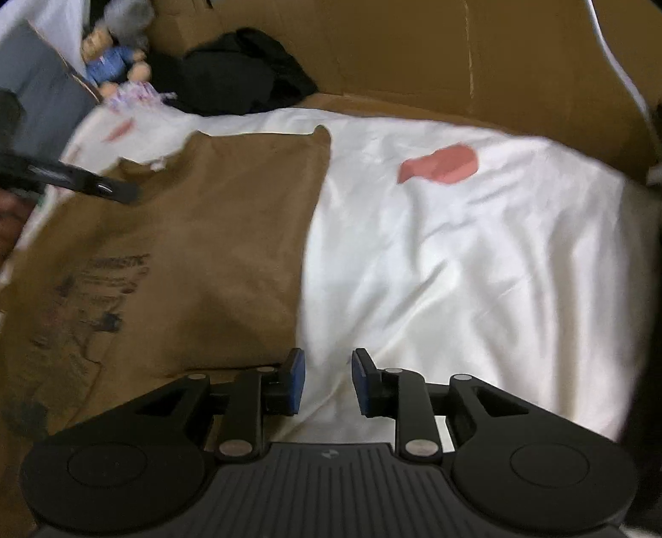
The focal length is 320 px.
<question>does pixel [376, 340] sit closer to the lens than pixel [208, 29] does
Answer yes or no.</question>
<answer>yes</answer>
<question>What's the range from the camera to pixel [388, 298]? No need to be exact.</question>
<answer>19 centimeters or so.</answer>
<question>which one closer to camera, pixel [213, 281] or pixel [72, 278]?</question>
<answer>Going with pixel [213, 281].</answer>
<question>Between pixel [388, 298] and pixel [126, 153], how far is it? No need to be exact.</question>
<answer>Roughly 53 centimeters.</answer>
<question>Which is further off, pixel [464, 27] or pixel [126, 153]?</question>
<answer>Pixel [126, 153].</answer>
